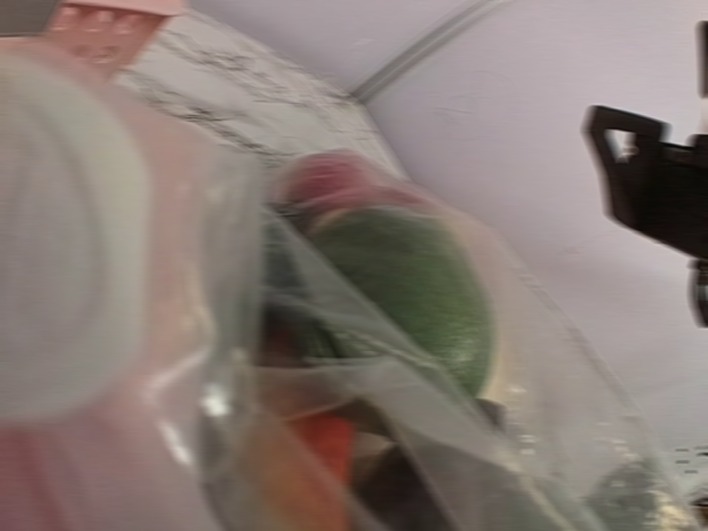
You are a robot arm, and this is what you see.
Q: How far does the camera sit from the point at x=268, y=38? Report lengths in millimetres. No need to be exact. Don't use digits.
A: four hundred thirty-four millimetres
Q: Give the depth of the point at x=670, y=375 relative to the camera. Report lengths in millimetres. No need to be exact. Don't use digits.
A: four hundred seventy-one millimetres
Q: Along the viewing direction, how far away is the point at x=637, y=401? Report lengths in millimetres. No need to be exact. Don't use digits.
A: four hundred ninety-nine millimetres
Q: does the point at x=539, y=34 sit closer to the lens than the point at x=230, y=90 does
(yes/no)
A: no
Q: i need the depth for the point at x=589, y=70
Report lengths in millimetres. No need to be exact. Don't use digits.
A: four hundred ninety-seven millimetres
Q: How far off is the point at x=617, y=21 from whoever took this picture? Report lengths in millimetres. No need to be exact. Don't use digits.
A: four hundred fifty-six millimetres
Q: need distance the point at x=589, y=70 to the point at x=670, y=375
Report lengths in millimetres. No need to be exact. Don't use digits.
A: five hundred forty-five millimetres
